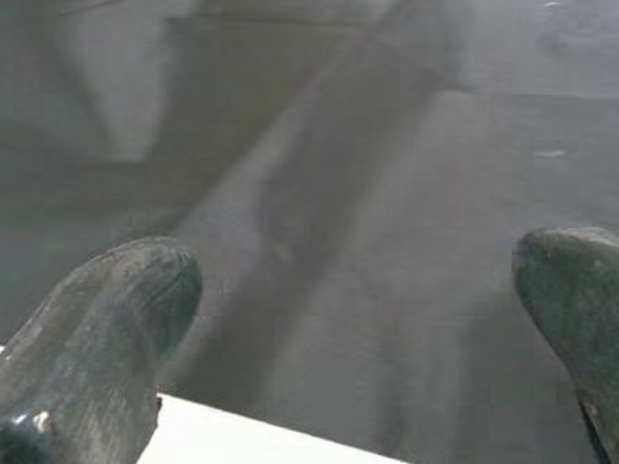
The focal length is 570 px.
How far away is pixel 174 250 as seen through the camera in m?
0.093

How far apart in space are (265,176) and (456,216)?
0.079m

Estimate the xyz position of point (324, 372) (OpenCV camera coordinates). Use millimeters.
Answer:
(4, 40, 164)

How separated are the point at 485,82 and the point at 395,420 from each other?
0.216m

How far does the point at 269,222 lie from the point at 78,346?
5.90 inches

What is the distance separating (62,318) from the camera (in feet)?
0.229

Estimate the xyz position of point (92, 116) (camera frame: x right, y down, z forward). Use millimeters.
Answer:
(-102, -55, 262)

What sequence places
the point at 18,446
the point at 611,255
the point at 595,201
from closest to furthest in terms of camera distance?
1. the point at 18,446
2. the point at 611,255
3. the point at 595,201

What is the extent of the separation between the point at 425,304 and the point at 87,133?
170mm

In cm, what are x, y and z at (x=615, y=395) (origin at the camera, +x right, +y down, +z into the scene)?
(4.1, 2.2, 7.7)

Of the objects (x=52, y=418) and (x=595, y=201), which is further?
(x=595, y=201)

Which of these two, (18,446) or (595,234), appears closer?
(18,446)

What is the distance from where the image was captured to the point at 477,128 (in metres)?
0.270

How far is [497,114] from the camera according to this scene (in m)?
0.281

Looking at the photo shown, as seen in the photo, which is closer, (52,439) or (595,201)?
(52,439)

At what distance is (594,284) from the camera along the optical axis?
0.265ft

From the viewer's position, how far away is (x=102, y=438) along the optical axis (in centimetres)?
6.8

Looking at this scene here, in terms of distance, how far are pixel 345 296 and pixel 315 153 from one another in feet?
0.271

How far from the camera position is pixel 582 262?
0.084 meters

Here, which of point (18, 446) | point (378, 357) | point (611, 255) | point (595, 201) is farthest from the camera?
point (595, 201)

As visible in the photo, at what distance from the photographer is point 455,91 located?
11.68 inches

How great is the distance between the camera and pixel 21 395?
2.33 inches

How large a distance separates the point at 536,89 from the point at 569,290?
0.806 ft
